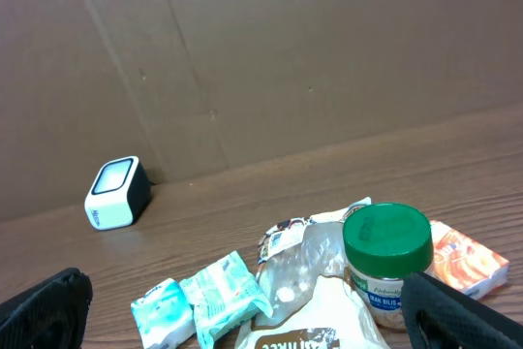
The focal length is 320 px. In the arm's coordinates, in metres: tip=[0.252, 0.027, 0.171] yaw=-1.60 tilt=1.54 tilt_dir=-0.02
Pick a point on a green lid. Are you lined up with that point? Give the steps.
Green lid: at (386, 228)
Where the gripper would land if lowered vertically: below the image
Gap right in the image ≈ 0.077 m
Gap up in the image ≈ 0.129 m
Image right, in the arm's axes = (cos(yaw), sin(yaw)) = (cos(-1.60), sin(-1.60)) = (-0.029, -1.000)
Image up, in the arm's axes = (-sin(yaw), cos(yaw)) = (1.000, -0.029)
Move = gap right * image right + gap up * image up = 0.077 * (-0.029, -1.000) + 0.129 * (1.000, -0.029) = (0.127, -0.081) m
Target = tip + move = (0.252, 0.027) + (0.127, -0.081) = (0.379, -0.054) m
Distance to move = sqrt(0.127^2 + (-0.081)^2) = 0.151 m
Lined up (within 0.02 m)? 0.151 >= 0.02, so no
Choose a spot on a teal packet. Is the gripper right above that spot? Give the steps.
Teal packet: at (226, 296)
Where the gripper would land if lowered vertically: below the image
Gap right in the image ≈ -0.075 m
Gap up in the image ≈ 0.151 m
Image right, in the arm's axes = (cos(yaw), sin(yaw)) = (cos(-1.60), sin(-1.60)) = (-0.029, -1.000)
Image up, in the arm's axes = (-sin(yaw), cos(yaw)) = (1.000, -0.029)
Move = gap right * image right + gap up * image up = -0.075 * (-0.029, -1.000) + 0.151 * (1.000, -0.029) = (0.153, 0.071) m
Target = tip + move = (0.252, 0.027) + (0.153, 0.071) = (0.405, 0.098) m
Distance to move = sqrt(0.153^2 + 0.071^2) = 0.169 m
Lined up (within 0.02 m)? 0.169 >= 0.02, so no
